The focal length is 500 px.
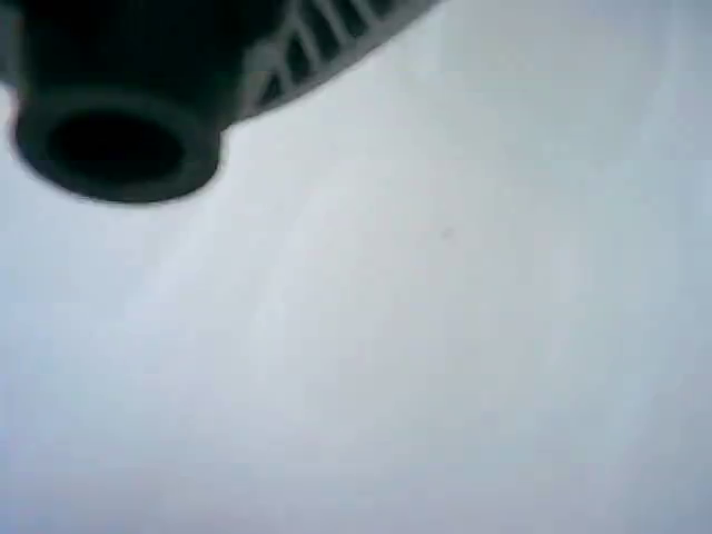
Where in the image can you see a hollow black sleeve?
(117, 134)

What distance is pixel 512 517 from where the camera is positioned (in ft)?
0.858

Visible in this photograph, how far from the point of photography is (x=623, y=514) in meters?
0.260

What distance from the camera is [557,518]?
0.262 metres

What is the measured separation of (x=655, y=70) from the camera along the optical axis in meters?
0.186

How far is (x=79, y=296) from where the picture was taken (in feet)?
0.726
